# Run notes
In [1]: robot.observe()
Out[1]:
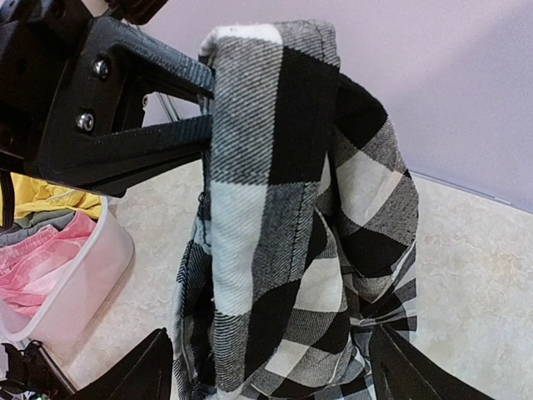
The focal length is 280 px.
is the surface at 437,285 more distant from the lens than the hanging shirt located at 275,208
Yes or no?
Yes.

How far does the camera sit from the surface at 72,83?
Approximately 0.076 m.

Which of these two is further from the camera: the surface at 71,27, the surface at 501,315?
The surface at 501,315.

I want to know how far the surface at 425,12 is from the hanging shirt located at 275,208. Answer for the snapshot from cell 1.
Approximately 0.437 m.

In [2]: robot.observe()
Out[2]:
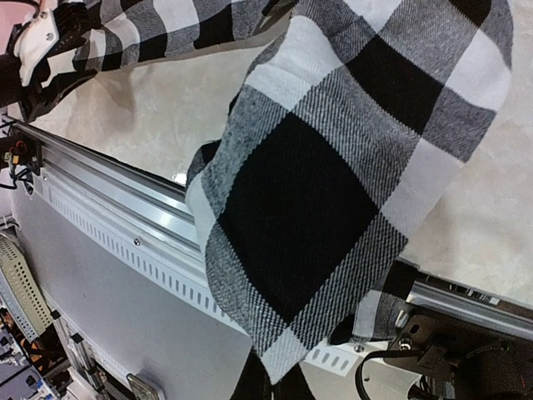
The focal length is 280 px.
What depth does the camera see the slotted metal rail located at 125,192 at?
Approximately 0.315 m.

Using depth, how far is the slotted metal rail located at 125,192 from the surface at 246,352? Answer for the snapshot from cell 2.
Approximately 0.240 m.

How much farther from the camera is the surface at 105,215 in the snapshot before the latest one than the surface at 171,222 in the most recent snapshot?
0.140 m.

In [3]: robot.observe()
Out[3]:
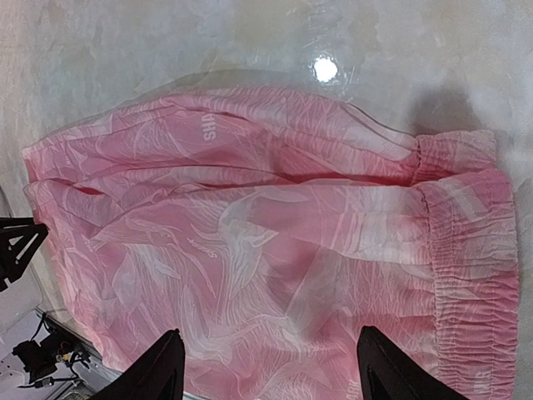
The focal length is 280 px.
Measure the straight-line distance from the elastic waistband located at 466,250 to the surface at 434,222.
Approximately 0.019 m.

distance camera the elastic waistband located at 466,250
Approximately 0.096 m.

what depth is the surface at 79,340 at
Approximately 0.461 m.

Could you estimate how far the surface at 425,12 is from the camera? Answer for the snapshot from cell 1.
Approximately 0.316 m.

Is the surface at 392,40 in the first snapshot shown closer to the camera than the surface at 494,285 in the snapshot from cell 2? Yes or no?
No.

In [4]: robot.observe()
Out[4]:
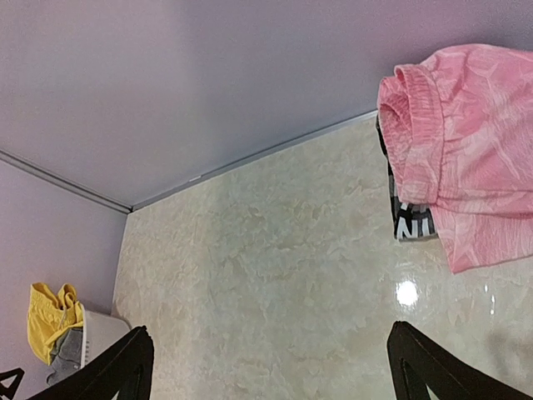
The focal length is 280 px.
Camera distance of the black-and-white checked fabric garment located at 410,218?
Approximately 0.305 m.

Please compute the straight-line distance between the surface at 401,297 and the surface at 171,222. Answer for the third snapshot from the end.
Approximately 0.235 m.

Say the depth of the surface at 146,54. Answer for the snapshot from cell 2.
Approximately 0.237 m.

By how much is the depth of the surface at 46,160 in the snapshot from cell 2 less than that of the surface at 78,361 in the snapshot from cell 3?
0.119 m.

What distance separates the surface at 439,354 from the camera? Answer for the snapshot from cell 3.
Approximately 0.105 m.

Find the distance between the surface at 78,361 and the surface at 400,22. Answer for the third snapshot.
Approximately 0.836 m.

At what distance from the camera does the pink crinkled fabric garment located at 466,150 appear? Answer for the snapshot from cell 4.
Approximately 0.238 m.

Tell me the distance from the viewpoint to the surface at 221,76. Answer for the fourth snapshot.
Approximately 0.400 m.

